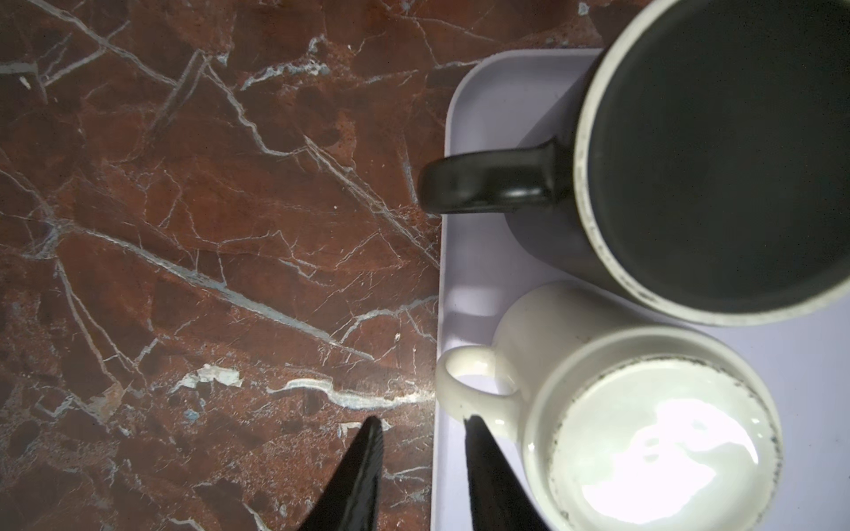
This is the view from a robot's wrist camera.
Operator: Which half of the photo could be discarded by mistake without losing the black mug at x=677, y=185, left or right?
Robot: left
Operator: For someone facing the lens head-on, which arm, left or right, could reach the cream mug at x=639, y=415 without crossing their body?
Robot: left
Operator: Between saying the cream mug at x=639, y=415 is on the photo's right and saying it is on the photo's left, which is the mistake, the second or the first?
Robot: the second
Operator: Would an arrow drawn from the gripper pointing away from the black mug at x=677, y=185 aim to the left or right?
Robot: left
